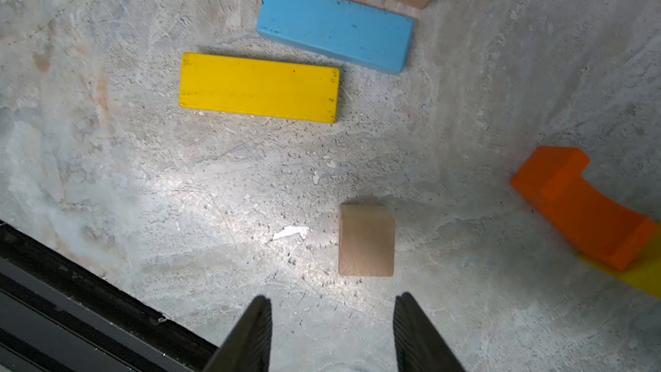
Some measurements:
Prompt: If the orange arch block located at (582, 206) were in the middle of the frame, which direction, right or left, would the camera turn to put the light-blue bar located at (335, 26) there instead?
Response: left

Prompt: After flipping this image so left swaps with right, is the orange arch block located at (582, 206) on the left or right?
Response: left

